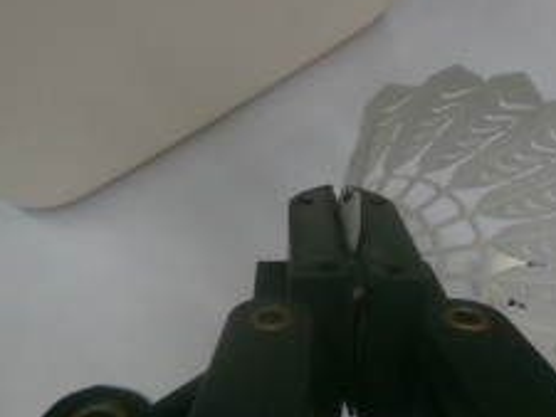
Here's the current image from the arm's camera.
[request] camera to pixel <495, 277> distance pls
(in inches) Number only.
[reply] 6.1
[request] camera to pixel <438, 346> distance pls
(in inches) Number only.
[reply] 2.6
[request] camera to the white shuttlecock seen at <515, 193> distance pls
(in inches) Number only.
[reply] 5.7
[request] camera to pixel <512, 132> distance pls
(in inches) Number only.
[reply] 5.3
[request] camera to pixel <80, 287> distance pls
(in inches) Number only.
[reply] 8.9
